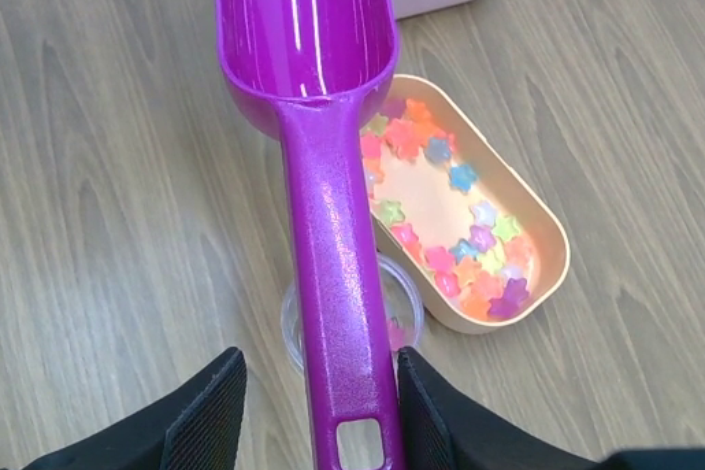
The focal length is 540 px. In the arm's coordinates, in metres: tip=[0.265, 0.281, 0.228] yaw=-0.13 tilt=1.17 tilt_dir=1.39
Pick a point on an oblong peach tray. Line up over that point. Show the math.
Oblong peach tray: pixel (438, 208)
Where the gripper would land: (318, 359)
Offset right in the image ≈ 0.105 m
Offset up in the image ≈ 0.146 m
Image right, in the arm's axes = (cos(yaw), sin(yaw)) = (cos(-0.13), sin(-0.13)) = (0.992, -0.130)
Image up, in the arm's axes = (-sin(yaw), cos(yaw)) = (0.130, 0.992)
Move = offset right · image right + offset up · image up = 0.105 · (0.992, -0.130) + 0.146 · (0.130, 0.992) = (0.123, 0.131) m
Goal = tip + move = (0.265, 0.281) + (0.123, 0.131) = (0.388, 0.412) m
Distance to move = √(0.123² + 0.131²) = 0.180 m
Lined up to begin with (within 0.02 m)? 0.180 ≥ 0.02, so no
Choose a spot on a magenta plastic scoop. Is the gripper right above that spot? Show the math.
Magenta plastic scoop: pixel (307, 34)
Where the gripper would land: (318, 359)
Offset right in the image ≈ -0.004 m
Offset up in the image ≈ 0.117 m
Image right, in the arm's axes = (cos(yaw), sin(yaw)) = (cos(-0.13), sin(-0.13)) = (0.992, -0.130)
Image up, in the arm's axes = (-sin(yaw), cos(yaw)) = (0.130, 0.992)
Move = offset right · image right + offset up · image up = -0.004 · (0.992, -0.130) + 0.117 · (0.130, 0.992) = (0.011, 0.117) m
Goal = tip + move = (0.265, 0.281) + (0.011, 0.117) = (0.276, 0.398) m
Distance to move = √(0.011² + 0.117²) = 0.118 m
Lined up (within 0.02 m)? 0.118 ≥ 0.02, so no
